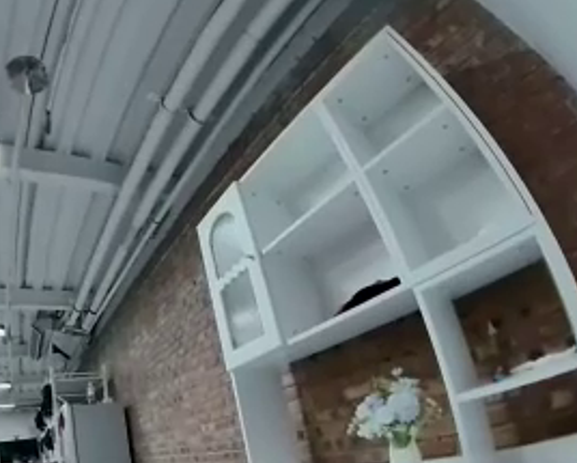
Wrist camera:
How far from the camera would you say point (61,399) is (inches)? 87.1
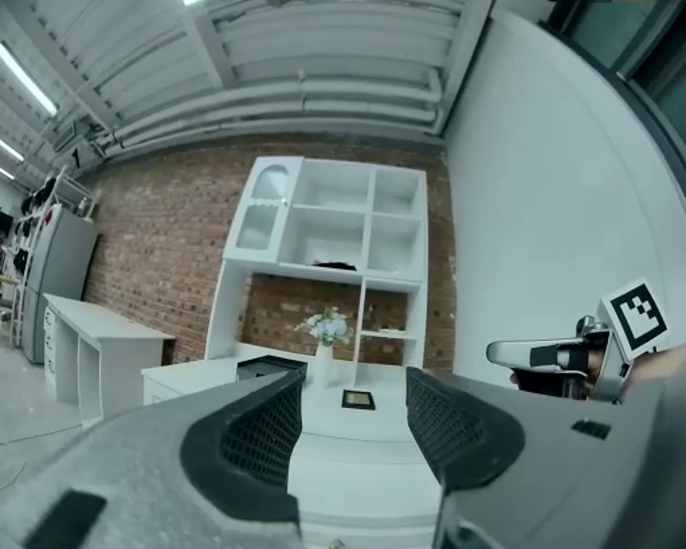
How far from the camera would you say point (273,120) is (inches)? 53.2
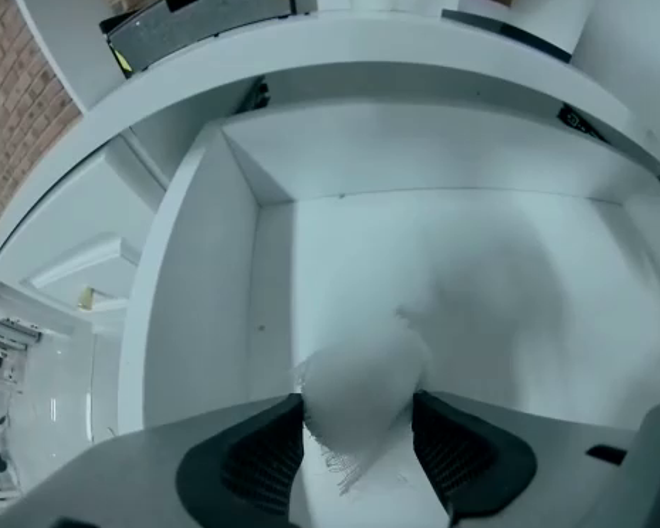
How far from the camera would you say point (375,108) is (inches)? 4.8
